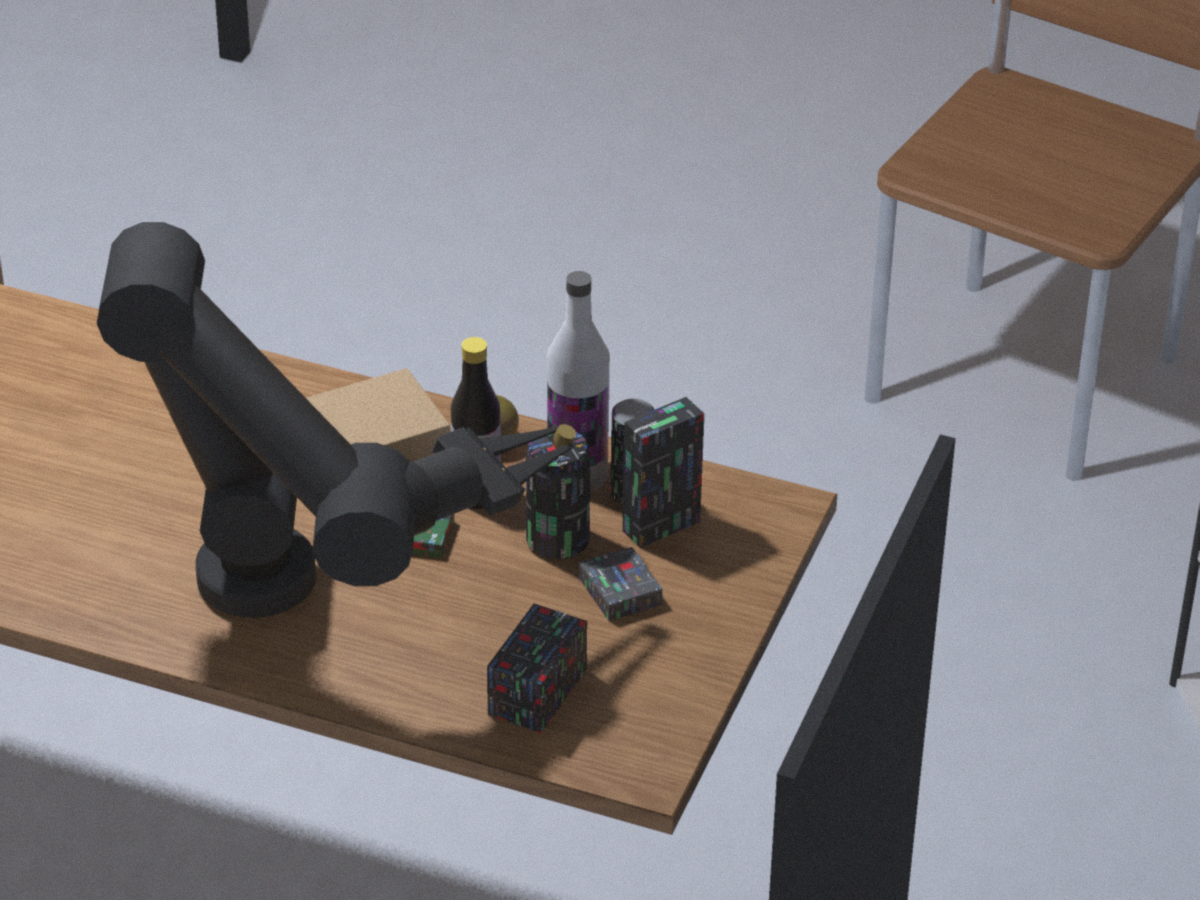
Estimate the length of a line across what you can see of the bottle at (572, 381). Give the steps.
Physical size: about 7.5 cm
Opposite edges: (547, 381), (609, 381)
Apparent size = 609 - 547 = 62 px
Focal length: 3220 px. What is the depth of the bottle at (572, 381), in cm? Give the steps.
Distance = focal length * physical size / apparent size = 3220 * 7.5 / 62 = 389.5 cm
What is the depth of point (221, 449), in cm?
365.9
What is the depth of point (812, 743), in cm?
346.9
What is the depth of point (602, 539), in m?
3.902
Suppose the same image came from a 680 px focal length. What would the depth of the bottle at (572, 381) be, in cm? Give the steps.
Distance = focal length * physical size / apparent size = 680 * 7.5 / 62 = 82.3 cm
